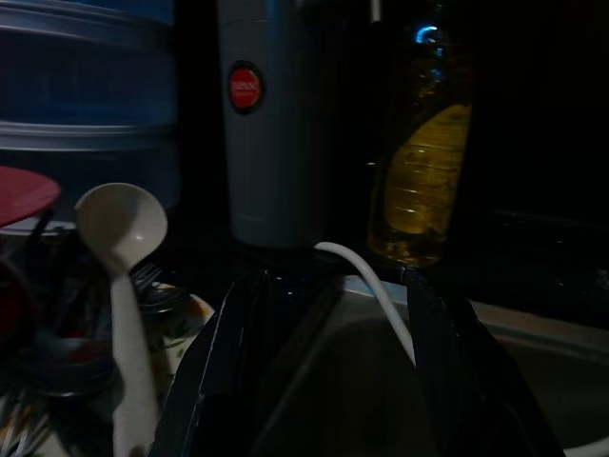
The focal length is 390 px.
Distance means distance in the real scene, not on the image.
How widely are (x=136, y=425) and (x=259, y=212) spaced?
236 millimetres

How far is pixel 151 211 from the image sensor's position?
0.347 metres

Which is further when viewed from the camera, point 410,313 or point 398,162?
point 398,162

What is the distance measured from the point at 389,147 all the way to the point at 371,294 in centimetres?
14.8

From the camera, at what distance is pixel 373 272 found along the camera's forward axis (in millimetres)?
365

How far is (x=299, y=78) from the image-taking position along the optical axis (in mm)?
335

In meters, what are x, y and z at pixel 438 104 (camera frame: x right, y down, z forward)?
(0.123, -0.105, 0.349)

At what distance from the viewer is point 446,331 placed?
3.23 inches

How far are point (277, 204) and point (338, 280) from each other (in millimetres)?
97

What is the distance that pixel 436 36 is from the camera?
0.330 meters

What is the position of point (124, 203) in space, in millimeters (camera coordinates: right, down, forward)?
(-159, -14, 338)

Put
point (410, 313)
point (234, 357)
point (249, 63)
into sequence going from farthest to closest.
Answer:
point (249, 63) > point (410, 313) > point (234, 357)

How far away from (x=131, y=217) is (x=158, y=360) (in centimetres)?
16.3

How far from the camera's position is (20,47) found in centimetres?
33.2

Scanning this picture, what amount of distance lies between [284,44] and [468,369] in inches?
12.33

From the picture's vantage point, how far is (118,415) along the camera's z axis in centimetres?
16.5

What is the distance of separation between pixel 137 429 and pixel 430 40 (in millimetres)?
350

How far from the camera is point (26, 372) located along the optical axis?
0.580 ft

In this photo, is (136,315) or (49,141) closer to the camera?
(136,315)

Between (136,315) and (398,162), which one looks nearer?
(136,315)

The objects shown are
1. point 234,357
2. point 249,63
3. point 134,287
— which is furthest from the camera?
point 249,63

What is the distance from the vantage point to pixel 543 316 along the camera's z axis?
33.5cm

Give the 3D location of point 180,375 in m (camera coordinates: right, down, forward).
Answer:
(-0.023, 0.029, 0.070)
